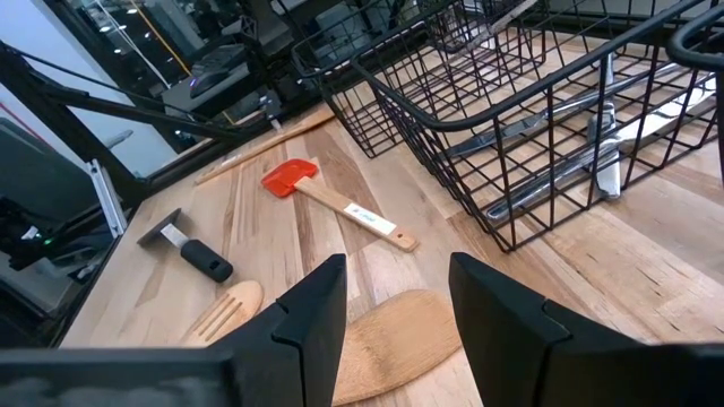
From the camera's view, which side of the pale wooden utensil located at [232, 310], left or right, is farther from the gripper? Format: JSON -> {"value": "left"}
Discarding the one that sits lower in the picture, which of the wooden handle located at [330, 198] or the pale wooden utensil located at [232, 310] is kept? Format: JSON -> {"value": "the wooden handle"}
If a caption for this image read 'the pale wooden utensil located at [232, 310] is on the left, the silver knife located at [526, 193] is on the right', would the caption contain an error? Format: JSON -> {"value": "no"}
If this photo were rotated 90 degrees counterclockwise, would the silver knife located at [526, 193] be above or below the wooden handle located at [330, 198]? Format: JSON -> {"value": "above"}
